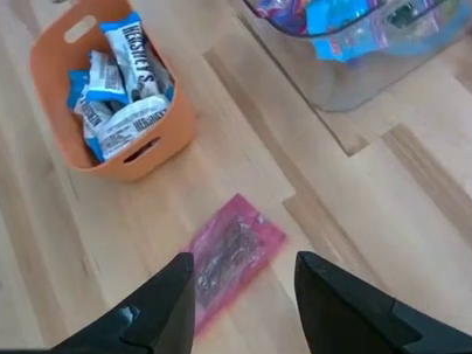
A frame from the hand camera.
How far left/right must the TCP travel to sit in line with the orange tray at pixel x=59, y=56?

Left: 157mm.

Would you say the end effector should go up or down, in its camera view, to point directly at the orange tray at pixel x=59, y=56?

Up.

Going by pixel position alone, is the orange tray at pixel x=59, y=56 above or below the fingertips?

Above.

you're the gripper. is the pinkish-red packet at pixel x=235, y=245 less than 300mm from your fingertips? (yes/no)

Yes.

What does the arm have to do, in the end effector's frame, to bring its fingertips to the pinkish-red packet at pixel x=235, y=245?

Right: 1mm; down: 68mm; forward: 156mm.

